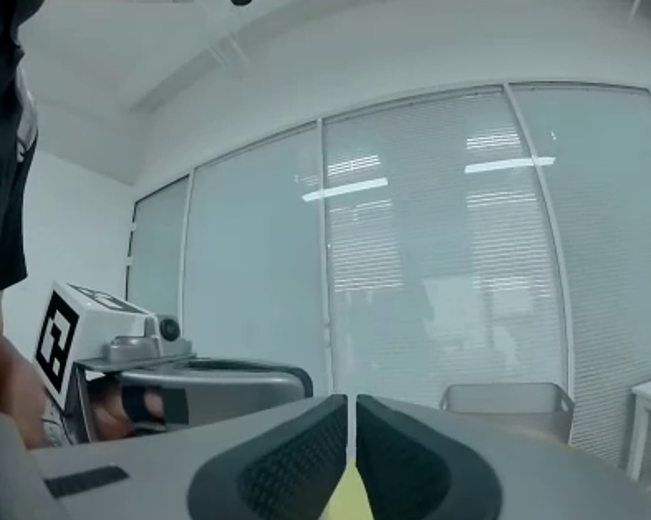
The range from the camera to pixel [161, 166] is 2.07 m.
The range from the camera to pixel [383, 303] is 1.12 m.
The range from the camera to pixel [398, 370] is 1.04 m.
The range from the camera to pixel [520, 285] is 0.89 m.
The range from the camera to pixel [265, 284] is 1.39 m.
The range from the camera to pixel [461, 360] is 0.94 m.
